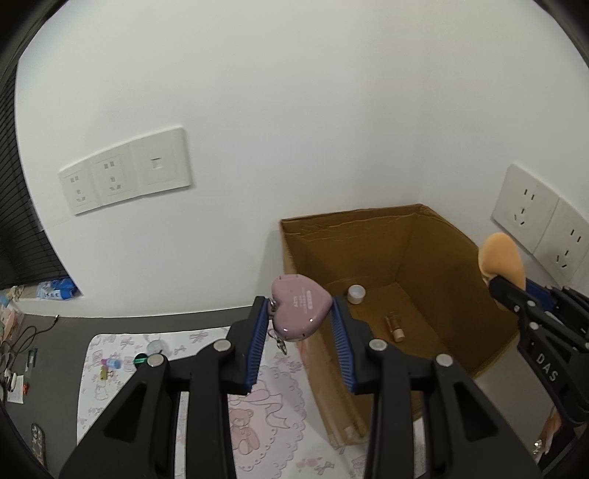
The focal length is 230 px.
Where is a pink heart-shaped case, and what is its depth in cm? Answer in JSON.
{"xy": [298, 313], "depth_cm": 11.0}
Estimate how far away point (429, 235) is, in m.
0.375
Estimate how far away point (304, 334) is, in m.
0.107
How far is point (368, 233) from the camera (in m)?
0.394
